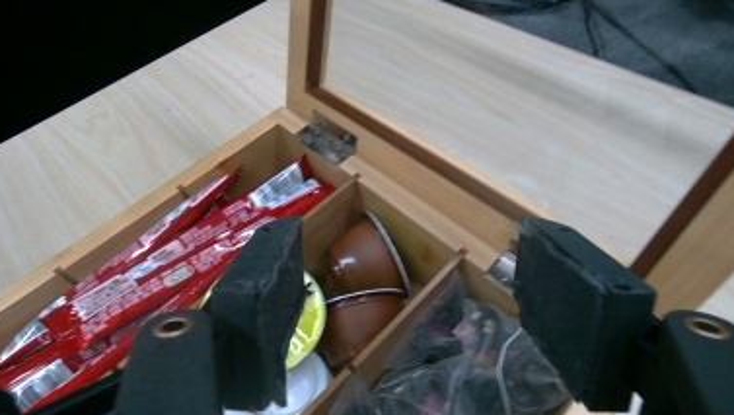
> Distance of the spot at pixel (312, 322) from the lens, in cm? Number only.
18.2
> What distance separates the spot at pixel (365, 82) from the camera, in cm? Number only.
39.4
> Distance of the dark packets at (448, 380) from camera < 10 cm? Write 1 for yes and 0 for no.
0
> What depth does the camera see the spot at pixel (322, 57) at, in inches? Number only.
9.3
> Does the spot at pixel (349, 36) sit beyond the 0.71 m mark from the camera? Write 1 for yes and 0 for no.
0
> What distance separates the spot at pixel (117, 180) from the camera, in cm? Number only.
35.1
